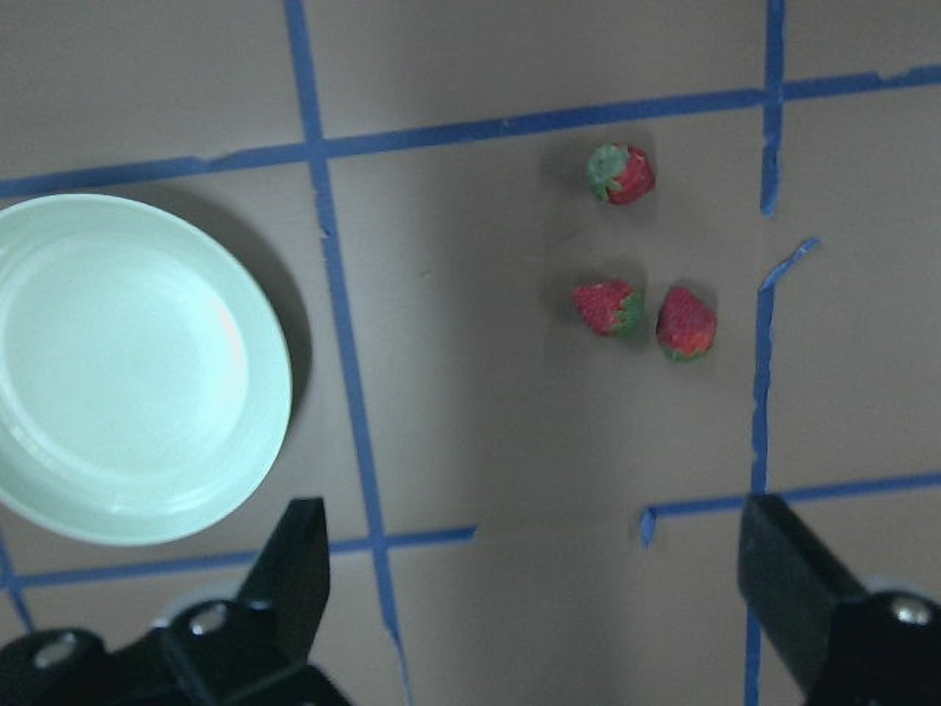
| depth reading for the strawberry at (622, 175) (metres) | 0.336 |
| the strawberry at (622, 175) grip opening (metres) | 0.032 |
| the plate at (144, 368) → the strawberry at (622, 175) length (metres) | 0.280 |
| the plate camera distance (metres) | 0.387 |
